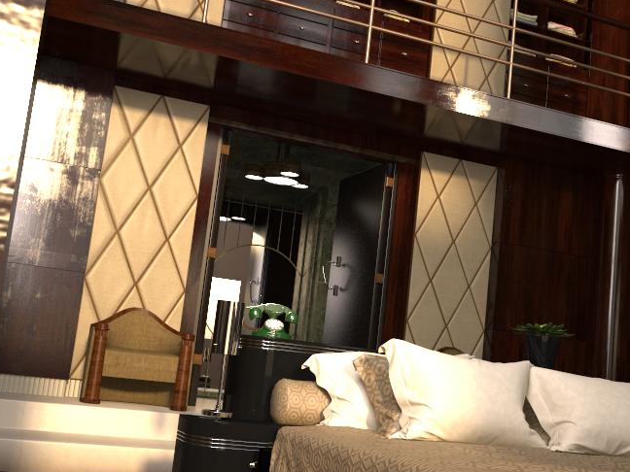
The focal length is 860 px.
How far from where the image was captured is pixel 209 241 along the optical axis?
18.2 ft

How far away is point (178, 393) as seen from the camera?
15.4ft

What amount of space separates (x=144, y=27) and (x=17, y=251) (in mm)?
1434

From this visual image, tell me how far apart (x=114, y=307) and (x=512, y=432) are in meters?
3.12

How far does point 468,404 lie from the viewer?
2.52 m

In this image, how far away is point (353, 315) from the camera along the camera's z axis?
6101 millimetres

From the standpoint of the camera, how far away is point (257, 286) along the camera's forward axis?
7.41 m

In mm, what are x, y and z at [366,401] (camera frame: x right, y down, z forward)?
(168, 545, 2824)

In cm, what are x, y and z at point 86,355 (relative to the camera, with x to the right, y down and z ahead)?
(-122, 64, 467)

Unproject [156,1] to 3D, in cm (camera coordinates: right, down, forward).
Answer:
(-99, -146, 543)

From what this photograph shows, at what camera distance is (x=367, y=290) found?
5.95m

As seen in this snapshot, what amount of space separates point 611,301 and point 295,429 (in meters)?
3.76

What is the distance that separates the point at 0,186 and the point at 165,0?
5072 millimetres

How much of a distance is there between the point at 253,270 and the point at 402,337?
204 centimetres

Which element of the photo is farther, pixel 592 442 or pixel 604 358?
pixel 604 358

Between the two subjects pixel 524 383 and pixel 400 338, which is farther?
pixel 400 338

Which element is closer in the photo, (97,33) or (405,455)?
(405,455)

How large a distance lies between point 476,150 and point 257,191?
2261 millimetres

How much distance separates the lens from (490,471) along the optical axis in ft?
5.75

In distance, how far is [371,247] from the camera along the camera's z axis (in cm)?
601

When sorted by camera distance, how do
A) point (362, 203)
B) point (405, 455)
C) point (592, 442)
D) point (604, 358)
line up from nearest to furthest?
1. point (405, 455)
2. point (592, 442)
3. point (604, 358)
4. point (362, 203)

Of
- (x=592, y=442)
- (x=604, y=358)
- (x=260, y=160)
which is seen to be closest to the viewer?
(x=592, y=442)

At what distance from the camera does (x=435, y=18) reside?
6099mm
